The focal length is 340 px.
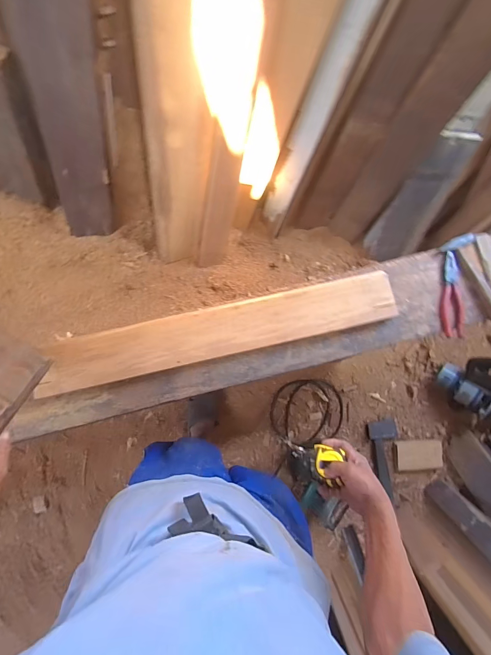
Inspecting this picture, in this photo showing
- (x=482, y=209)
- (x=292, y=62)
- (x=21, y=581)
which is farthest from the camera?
(x=21, y=581)

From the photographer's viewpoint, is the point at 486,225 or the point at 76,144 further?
the point at 486,225

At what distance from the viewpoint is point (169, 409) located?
1282mm

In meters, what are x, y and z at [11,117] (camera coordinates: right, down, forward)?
(-0.484, -0.434, 0.710)

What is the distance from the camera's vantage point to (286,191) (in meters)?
1.03

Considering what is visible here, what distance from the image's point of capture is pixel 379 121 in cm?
85.1

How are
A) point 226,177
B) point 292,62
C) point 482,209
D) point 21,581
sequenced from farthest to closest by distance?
point 21,581
point 482,209
point 226,177
point 292,62

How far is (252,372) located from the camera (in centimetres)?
72.9

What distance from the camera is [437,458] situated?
1309 mm

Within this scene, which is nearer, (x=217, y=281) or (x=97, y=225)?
(x=97, y=225)

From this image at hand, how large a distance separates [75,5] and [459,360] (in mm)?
1473

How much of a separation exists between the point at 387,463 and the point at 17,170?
1.48 m

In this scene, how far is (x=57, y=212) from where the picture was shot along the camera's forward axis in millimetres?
962

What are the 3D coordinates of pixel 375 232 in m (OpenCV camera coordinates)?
(0.446, -0.326, 1.176)

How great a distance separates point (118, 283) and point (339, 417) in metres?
0.94

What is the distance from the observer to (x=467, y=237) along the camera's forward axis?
77.9cm

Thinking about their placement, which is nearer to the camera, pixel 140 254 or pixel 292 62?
pixel 292 62

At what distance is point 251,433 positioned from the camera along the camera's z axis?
1.31 metres

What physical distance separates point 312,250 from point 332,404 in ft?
1.93

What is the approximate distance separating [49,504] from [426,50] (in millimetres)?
1703

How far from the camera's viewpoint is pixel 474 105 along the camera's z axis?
81.6 cm

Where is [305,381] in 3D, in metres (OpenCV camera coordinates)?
(0.233, 0.208, 1.324)

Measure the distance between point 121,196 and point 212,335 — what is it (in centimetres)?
58.3
